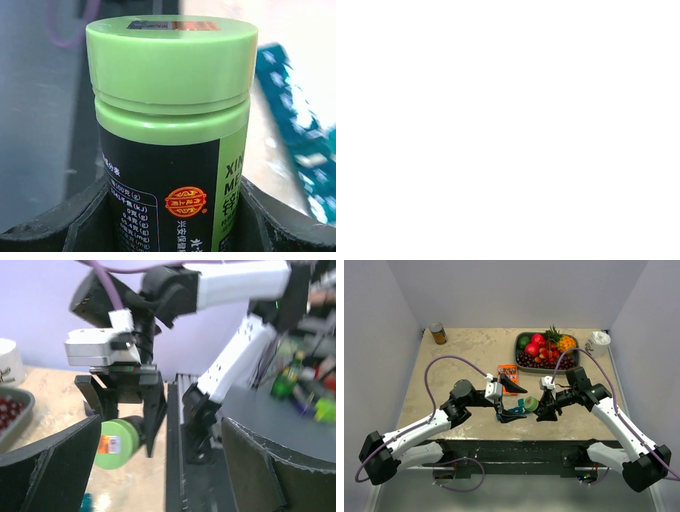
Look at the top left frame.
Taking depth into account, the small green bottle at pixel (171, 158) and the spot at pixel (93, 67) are 33 mm apart.
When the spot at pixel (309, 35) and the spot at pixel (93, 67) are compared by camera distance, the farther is the spot at pixel (309, 35).
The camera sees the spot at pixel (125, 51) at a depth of 71 mm.
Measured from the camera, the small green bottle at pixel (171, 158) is 81 mm away.
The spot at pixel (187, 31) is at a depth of 79 mm.
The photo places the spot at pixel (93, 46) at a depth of 79 mm.
